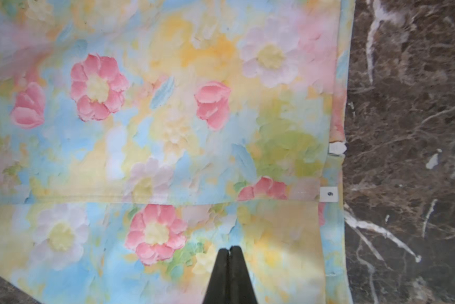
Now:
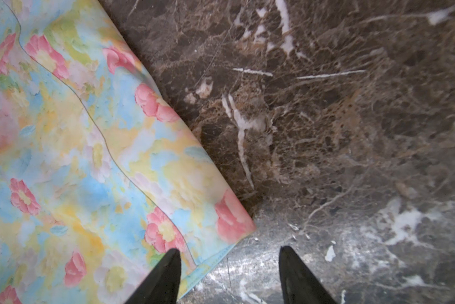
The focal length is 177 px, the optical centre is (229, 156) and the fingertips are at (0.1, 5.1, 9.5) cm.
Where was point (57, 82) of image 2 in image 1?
out of view
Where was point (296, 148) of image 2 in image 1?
[430, 51]
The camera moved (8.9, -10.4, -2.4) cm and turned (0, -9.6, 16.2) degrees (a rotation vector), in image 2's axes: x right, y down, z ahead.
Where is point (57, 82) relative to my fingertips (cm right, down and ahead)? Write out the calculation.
Match in image 1: out of view, so can't triangulate
Depth: about 18.3 cm
Right of the camera: about -17.8 cm
Down from the camera: about -7.2 cm
Offset = (right, down, depth) - fingertips = (-17.8, -7.2, 18.3) - (0.1, 5.1, 9.5) = (-17.9, -12.3, 8.8) cm
Is that point where the fingertips would close? no
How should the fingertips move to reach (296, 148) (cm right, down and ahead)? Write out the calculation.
Match in image 1: (430, 51)
Lens distortion: small
Without the rotation = (430, 51) rotated by (0, 9.6, -16.2) degrees = (463, -42)
Disparity in y = -42 - 148 = -190 px
Pixels from centre = -42 - 156 = -198 px
Depth = (focal length * move down - pixels from centre * move ahead) / disparity = (177 * (-10.4) - (-198) * (-2.4)) / (-190) = (-1840.8 - 475.2) / (-190) = -2316 / (-190) = 12.2 cm
Right of the camera = (x - centre x) * depth / focal length = (296 - 229) * 12.2 / 177 = 4.6 cm
Down from the camera = (y - centre y) * depth / focal length = (148 - 156) * 12.2 / 177 = -0.6 cm
Offset = (right, down, depth) - fingertips = (4.6, -0.6, 12.2) - (0.1, 5.1, 9.5) = (4.5, -5.7, 2.7) cm
Is that point where the fingertips would close? no
